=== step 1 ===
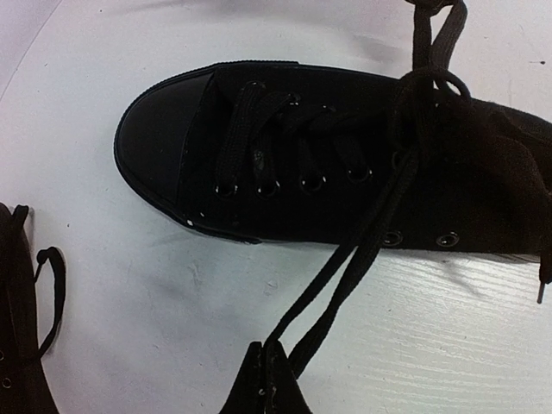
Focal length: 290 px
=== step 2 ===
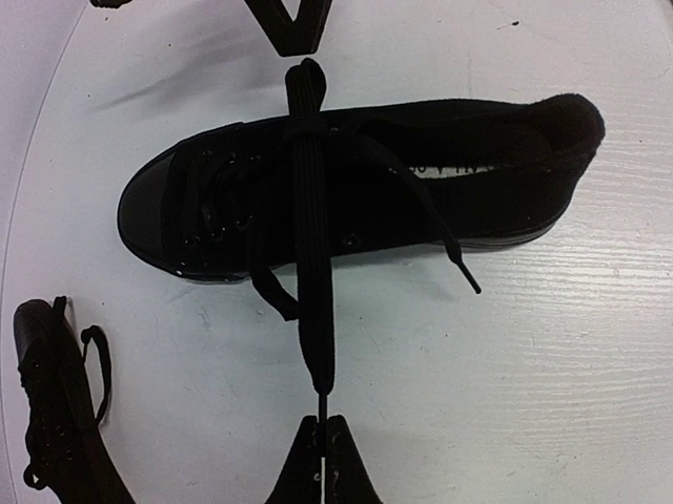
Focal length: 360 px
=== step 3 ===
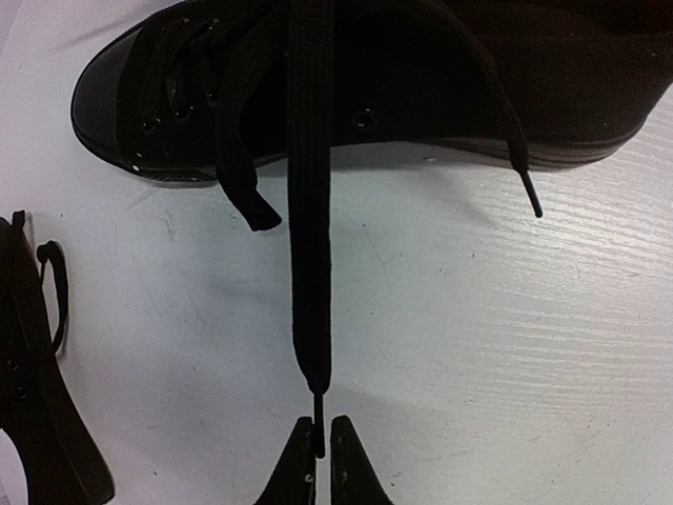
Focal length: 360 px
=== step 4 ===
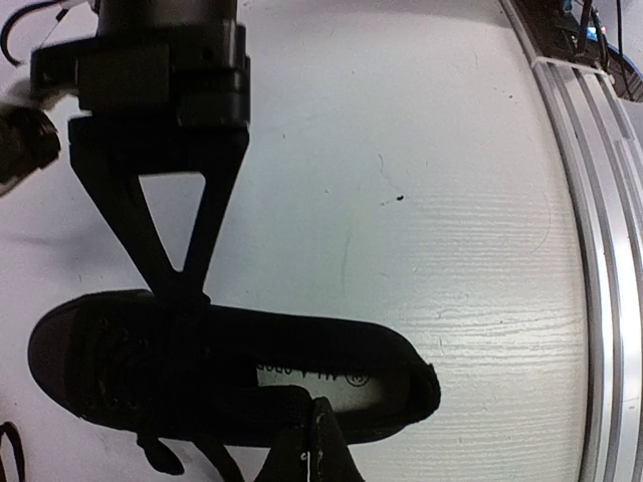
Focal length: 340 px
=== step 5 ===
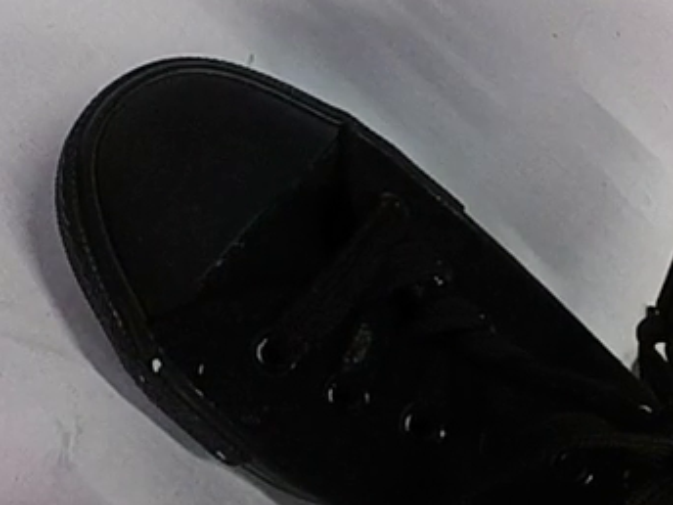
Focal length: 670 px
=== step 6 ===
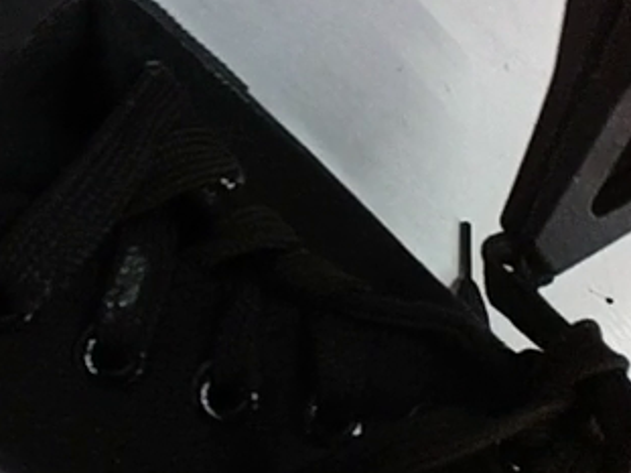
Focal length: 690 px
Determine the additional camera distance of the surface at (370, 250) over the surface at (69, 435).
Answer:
4.7 centimeters.
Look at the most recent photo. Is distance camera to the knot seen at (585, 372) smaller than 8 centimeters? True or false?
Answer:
False.
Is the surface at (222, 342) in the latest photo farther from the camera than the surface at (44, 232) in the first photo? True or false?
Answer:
False.
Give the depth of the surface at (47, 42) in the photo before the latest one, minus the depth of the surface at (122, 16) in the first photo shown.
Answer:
-3.5 centimeters.
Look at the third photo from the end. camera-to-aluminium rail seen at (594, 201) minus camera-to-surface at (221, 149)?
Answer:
8.1 centimeters.
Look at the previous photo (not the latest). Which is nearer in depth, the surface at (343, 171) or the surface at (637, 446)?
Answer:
The surface at (637, 446).
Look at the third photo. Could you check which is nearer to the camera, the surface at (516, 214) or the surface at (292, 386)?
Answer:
The surface at (516, 214).
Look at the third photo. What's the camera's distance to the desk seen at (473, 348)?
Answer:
12.6 centimeters.
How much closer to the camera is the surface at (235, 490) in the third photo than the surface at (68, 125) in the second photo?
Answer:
16.3 centimeters.
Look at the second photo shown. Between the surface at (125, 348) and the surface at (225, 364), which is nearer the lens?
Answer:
The surface at (225, 364).
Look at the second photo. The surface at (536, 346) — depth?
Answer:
14.7 centimeters.
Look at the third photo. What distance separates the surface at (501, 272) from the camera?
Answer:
12.3 centimeters.
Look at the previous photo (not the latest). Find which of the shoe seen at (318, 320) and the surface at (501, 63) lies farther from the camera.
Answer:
The surface at (501, 63).
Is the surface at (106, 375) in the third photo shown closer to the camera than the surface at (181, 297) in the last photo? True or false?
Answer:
False.
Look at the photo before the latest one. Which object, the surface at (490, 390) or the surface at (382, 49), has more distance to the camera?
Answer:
The surface at (382, 49).
